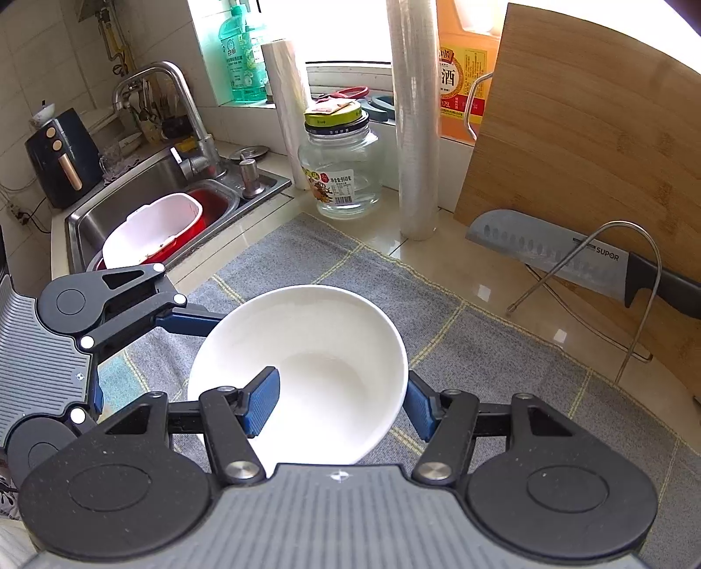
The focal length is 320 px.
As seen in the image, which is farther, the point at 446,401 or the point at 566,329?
the point at 566,329

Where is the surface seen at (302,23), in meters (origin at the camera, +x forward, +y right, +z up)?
(0.506, -0.076, 0.591)

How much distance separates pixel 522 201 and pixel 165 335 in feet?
1.33

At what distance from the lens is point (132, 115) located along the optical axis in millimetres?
990

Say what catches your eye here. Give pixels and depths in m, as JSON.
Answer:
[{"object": "sink", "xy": [162, 178], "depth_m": 0.824}, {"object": "bowl", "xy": [302, 350], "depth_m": 0.170}]

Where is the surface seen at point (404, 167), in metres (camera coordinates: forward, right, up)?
(0.336, 0.073, 0.147)

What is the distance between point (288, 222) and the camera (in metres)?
0.45

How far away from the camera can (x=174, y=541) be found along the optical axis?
0.04m

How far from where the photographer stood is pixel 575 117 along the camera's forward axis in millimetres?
191

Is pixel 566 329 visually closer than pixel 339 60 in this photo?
Yes

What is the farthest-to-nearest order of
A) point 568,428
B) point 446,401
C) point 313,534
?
1. point 446,401
2. point 568,428
3. point 313,534

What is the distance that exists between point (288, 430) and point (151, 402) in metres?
0.08

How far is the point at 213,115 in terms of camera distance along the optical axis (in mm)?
711

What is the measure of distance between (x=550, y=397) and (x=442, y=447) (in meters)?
0.25

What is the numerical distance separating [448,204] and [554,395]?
286mm

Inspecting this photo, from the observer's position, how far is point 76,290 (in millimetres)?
136

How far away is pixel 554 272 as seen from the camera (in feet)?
0.82

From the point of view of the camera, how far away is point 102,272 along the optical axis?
15.3 centimetres
